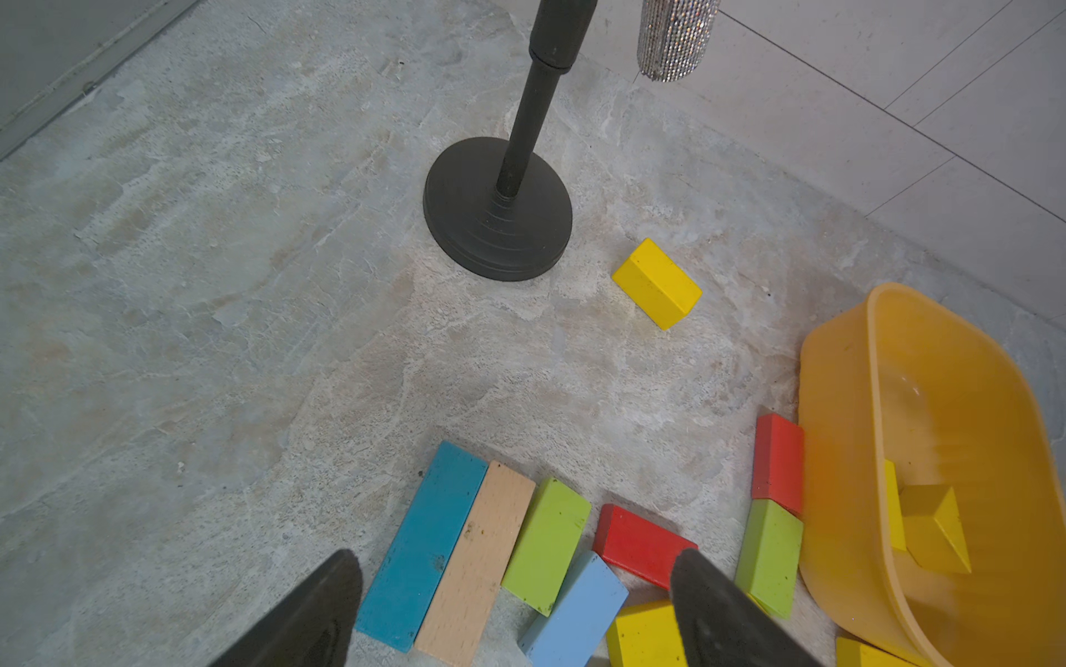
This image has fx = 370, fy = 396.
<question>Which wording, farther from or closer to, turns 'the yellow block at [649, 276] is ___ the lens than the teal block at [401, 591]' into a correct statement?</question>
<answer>Farther from</answer>
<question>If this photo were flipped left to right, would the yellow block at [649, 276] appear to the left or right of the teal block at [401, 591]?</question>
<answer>Left</answer>
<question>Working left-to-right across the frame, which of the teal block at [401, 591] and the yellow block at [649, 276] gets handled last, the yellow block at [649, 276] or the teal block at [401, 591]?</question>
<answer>The yellow block</answer>
